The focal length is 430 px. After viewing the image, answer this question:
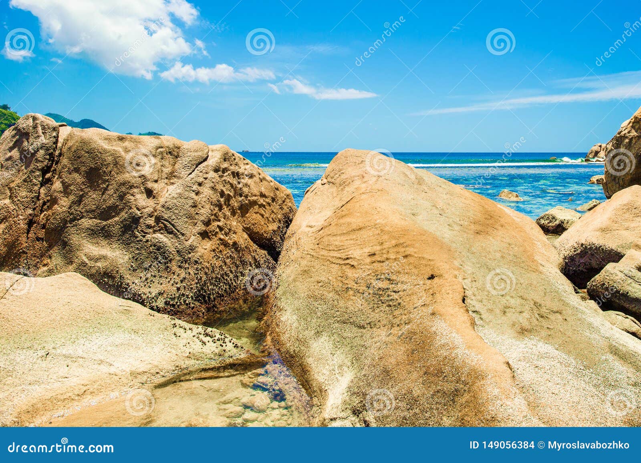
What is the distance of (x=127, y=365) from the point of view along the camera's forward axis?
546 centimetres

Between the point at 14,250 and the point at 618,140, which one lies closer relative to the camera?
the point at 14,250

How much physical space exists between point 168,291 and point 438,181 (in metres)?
5.30

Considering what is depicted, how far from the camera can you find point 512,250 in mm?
6559

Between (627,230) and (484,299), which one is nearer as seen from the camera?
(484,299)

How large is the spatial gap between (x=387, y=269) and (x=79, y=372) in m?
3.91

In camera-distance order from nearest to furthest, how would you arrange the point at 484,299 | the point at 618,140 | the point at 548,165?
the point at 484,299
the point at 618,140
the point at 548,165

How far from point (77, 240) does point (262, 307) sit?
338 cm

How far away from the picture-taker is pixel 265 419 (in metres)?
4.94

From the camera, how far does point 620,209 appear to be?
785 centimetres

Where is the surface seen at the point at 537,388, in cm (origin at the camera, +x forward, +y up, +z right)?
(398, -144, 199)

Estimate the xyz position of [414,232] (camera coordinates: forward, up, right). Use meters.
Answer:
(5.98, -0.02, 1.29)

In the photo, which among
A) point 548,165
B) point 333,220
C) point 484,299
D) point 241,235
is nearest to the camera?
point 484,299

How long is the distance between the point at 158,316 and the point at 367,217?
11.5ft

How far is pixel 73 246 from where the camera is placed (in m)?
7.44

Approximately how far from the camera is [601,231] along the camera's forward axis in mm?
7633

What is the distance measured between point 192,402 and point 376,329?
7.64ft

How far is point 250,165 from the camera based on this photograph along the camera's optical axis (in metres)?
9.27

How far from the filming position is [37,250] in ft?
24.5

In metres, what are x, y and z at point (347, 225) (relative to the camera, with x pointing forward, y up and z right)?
(6.77, 0.10, 0.42)

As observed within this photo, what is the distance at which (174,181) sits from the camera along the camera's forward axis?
8.02 metres

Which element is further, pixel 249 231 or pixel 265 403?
pixel 249 231

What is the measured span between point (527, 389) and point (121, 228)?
6.59 m
